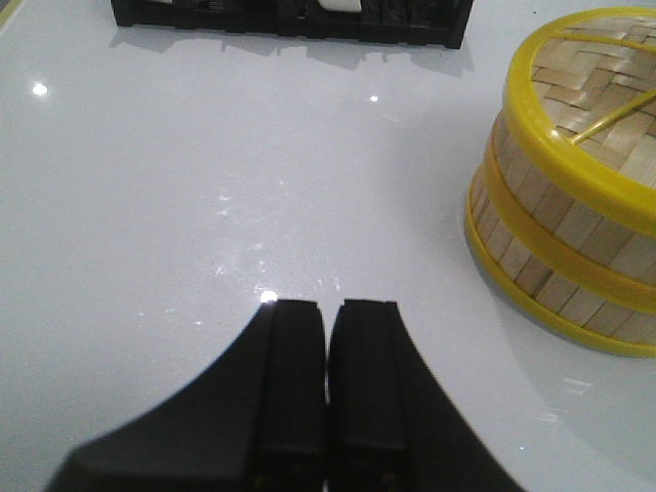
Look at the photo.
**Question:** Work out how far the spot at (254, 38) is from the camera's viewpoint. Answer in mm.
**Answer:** about 590mm

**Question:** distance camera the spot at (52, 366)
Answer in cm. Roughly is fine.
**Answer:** about 32cm

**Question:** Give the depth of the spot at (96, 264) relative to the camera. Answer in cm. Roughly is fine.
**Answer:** about 38cm

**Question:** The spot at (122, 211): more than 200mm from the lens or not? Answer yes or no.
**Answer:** yes

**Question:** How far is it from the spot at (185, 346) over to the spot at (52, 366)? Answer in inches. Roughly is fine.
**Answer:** about 3in

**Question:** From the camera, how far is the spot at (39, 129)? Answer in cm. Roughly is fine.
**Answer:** about 47cm

